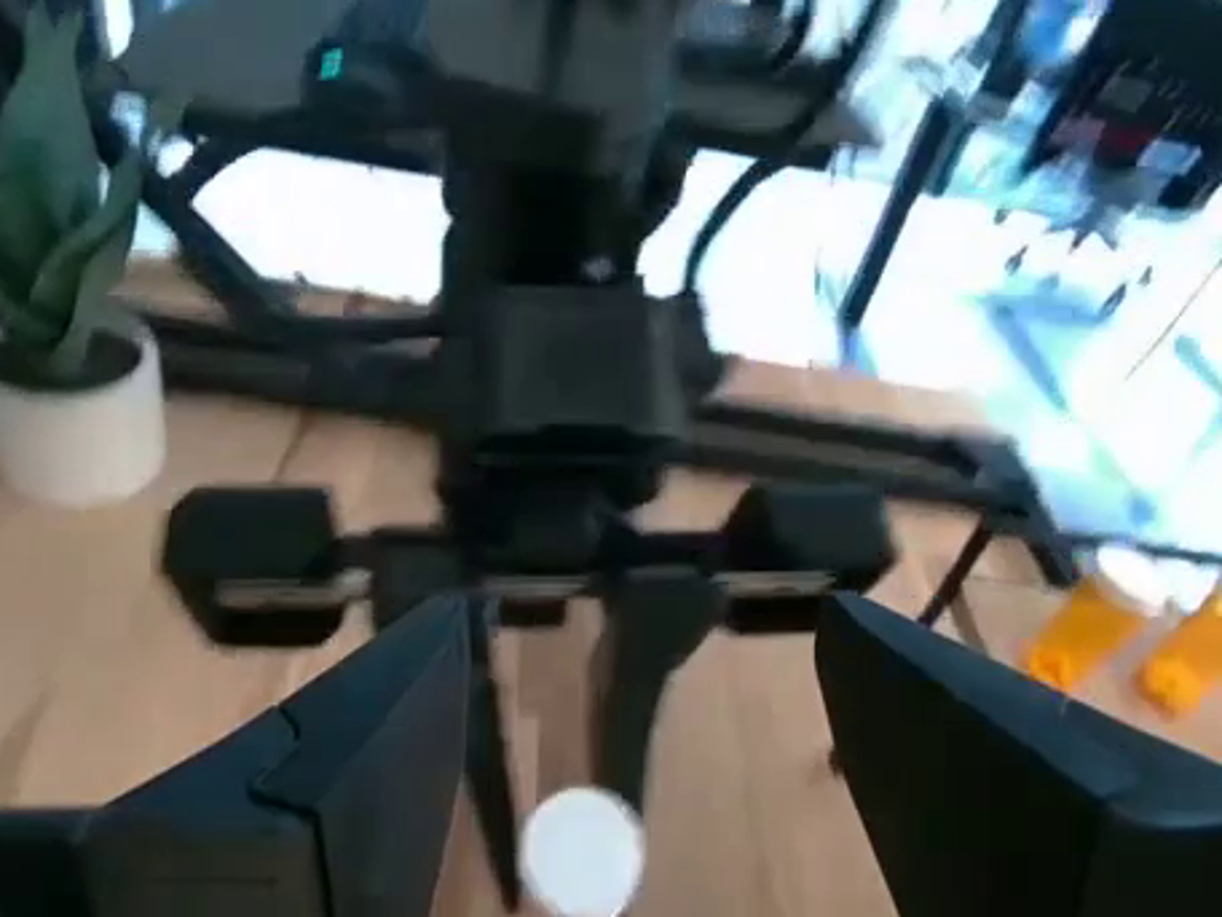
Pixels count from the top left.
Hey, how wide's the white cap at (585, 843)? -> 2.6 cm
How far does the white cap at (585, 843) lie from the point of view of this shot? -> 18.5 cm
